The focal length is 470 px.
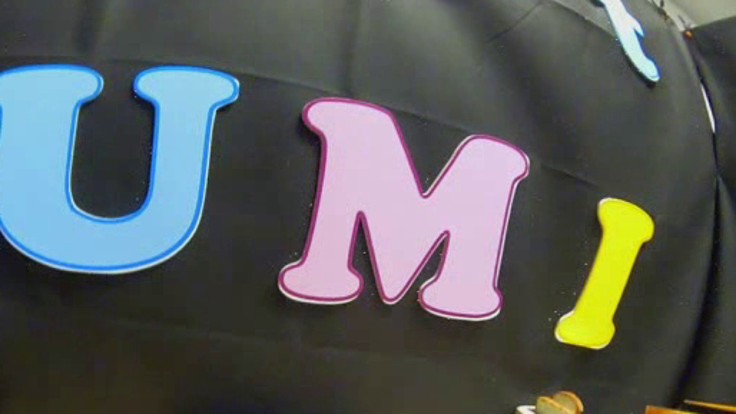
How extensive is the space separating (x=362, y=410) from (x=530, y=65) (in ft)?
2.308

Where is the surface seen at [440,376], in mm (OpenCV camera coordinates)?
(126, 283, 681)

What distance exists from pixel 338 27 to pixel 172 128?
11.30 inches

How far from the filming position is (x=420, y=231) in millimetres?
645

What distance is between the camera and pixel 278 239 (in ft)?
1.912

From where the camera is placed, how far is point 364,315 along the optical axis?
2.048 feet

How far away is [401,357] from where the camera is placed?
0.653 metres

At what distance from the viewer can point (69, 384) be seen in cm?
49.8

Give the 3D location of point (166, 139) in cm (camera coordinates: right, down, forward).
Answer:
(-23.8, -10.4, 53.5)

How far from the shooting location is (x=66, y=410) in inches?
19.65

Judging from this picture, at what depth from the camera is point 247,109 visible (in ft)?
1.887

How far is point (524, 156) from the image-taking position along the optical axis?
716 millimetres

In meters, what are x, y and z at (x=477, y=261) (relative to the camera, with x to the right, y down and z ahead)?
(0.166, 0.081, 0.681)

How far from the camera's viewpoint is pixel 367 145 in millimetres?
621

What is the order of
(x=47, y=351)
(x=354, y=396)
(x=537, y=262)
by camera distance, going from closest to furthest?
(x=47, y=351), (x=354, y=396), (x=537, y=262)

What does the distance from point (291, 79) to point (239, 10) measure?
0.136 meters

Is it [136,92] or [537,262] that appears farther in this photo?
[537,262]

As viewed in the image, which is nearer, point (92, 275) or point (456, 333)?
point (92, 275)

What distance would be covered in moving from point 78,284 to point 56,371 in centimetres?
15.7

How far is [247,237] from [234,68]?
256mm

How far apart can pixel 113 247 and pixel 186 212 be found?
0.104 metres

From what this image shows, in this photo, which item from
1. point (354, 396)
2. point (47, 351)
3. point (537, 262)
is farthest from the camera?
point (537, 262)
